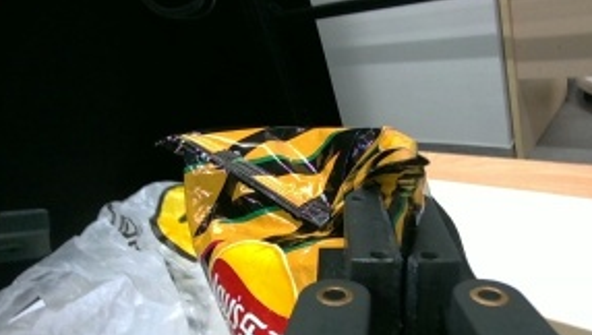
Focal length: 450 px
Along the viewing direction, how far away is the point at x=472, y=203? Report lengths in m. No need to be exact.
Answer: 0.5
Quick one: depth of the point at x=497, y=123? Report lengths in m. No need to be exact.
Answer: 1.5
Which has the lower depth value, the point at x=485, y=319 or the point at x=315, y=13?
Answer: point at x=485, y=319
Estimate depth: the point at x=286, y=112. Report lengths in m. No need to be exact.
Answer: 1.8
